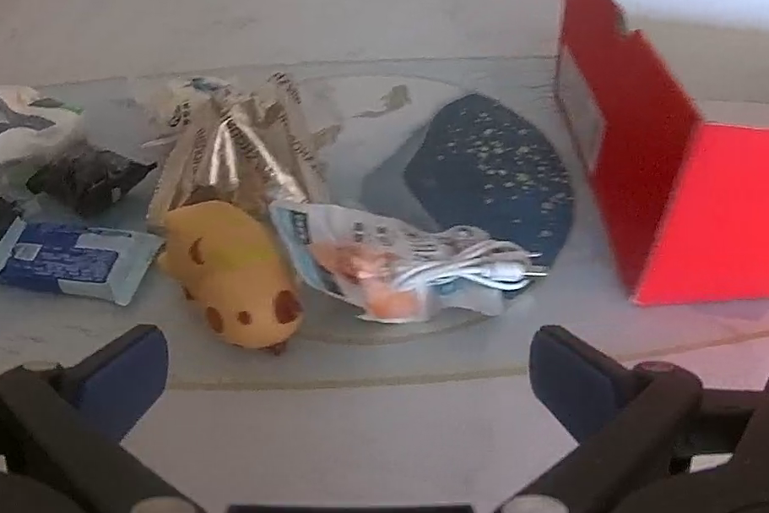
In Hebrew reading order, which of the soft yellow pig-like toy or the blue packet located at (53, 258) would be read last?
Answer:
The blue packet
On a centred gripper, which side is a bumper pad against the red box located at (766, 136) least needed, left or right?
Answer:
Left
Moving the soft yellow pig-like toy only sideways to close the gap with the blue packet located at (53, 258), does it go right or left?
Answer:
Left
